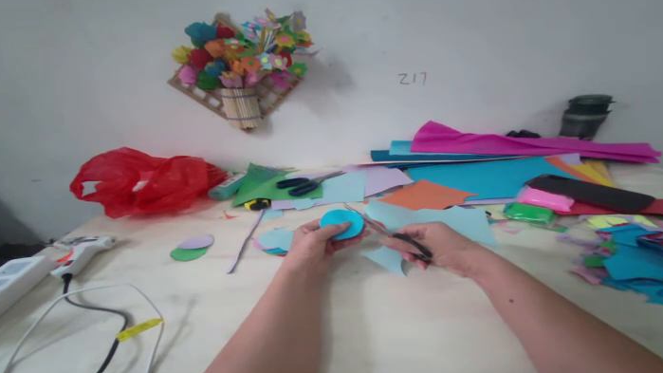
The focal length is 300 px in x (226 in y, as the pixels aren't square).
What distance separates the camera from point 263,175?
781mm

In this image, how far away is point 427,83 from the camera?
28.33 inches

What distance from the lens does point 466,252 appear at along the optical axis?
0.304 meters

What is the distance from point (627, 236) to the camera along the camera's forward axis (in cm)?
34.0

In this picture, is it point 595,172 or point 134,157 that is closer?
point 595,172

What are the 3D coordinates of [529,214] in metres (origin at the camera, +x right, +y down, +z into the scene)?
(0.319, 0.061, 0.473)

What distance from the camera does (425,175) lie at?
658 millimetres

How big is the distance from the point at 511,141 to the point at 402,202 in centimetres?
35.4

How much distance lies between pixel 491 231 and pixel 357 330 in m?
0.297

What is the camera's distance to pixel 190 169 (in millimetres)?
667

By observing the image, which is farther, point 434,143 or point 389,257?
point 434,143

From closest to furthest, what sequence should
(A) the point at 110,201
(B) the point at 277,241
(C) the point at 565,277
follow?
(C) the point at 565,277, (B) the point at 277,241, (A) the point at 110,201

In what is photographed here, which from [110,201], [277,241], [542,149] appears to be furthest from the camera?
[542,149]

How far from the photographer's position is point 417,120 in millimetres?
765

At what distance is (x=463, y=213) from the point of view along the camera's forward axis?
0.506 m

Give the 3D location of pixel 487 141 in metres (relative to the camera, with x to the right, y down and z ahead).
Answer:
(0.369, -0.137, 0.715)

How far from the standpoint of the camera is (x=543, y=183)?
54.4 cm

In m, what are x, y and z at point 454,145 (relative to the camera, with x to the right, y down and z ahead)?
(0.300, -0.128, 0.737)

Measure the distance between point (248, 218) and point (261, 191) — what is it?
0.402 feet

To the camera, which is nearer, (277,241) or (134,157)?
(277,241)

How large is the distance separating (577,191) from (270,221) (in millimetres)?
544

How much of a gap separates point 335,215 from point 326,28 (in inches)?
21.61

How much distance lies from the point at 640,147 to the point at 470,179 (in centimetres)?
41.0
